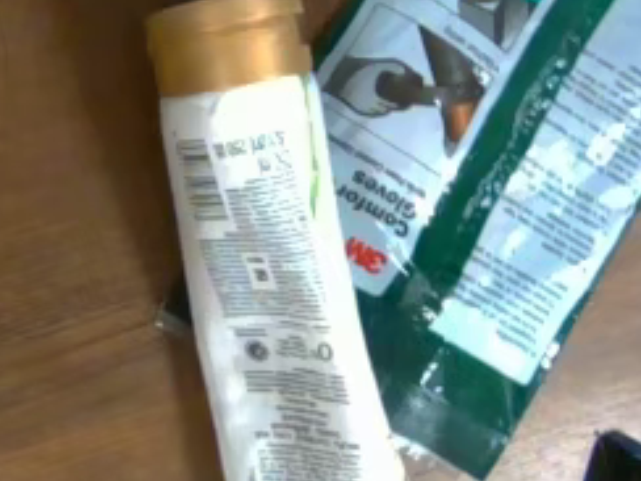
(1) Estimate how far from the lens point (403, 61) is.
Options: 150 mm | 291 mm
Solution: 291 mm
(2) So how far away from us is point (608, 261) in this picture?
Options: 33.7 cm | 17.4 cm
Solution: 33.7 cm
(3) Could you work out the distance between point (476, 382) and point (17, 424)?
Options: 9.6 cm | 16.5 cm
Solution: 16.5 cm
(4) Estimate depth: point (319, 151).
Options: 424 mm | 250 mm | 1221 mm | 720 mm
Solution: 250 mm
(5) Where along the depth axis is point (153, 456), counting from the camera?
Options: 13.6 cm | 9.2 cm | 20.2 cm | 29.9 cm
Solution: 29.9 cm
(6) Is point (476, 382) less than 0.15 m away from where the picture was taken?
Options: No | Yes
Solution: No
